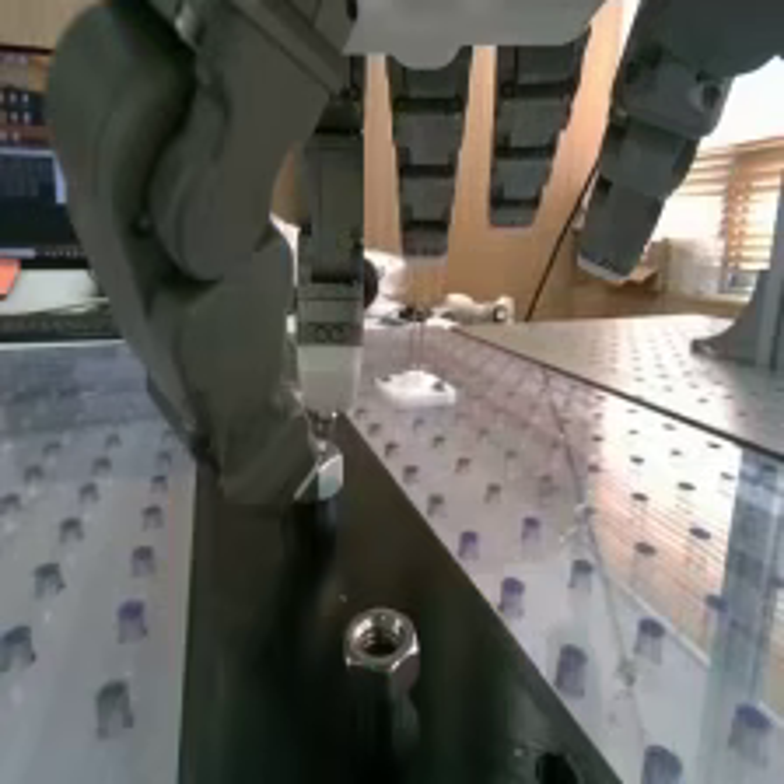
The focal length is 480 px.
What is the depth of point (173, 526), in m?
0.16
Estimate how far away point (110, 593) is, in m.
0.13
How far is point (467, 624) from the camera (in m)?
0.11
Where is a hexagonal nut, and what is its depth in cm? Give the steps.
Position in the image: (379, 645)
Edges: (344, 652), (418, 652)
Size in the image = 418 - 344 = 74 px
Physical size ≈ 1.3 cm
Distance = focal length × physical size / size in the image = 480 × 1.3 / 74 = 8.4 cm
